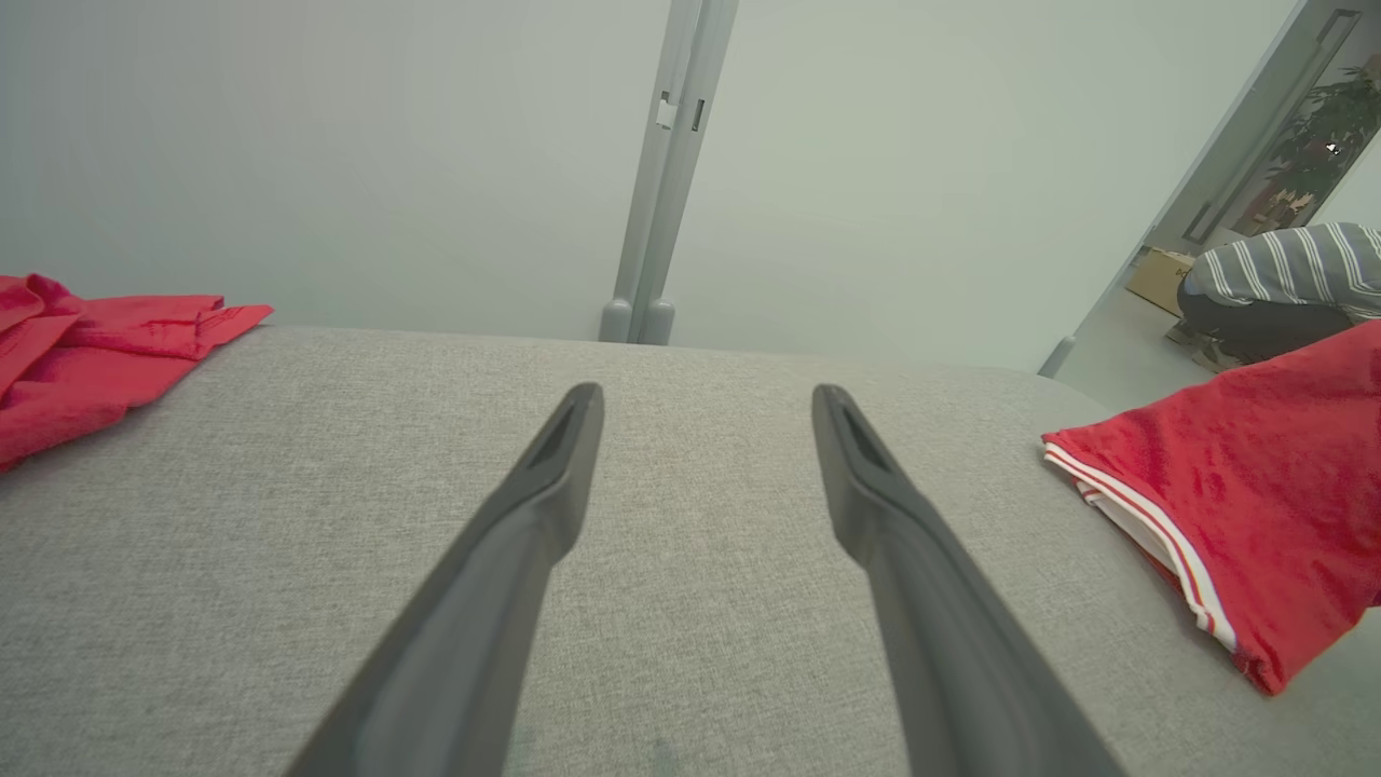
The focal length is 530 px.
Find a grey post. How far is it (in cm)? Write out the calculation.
Location: (669, 163)
Endpoints: (637, 163), (693, 175)
Size in the image = √((693 − 637)² + (175 − 163)²) = 57 px
Real size ≈ 6.9 cm
Depth = focal length × real size ÷ size in the image = 530 × 6.9 ÷ 57 = 64.2 cm
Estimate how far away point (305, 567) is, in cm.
17.9
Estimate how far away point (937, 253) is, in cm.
82.7
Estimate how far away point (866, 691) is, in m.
0.20
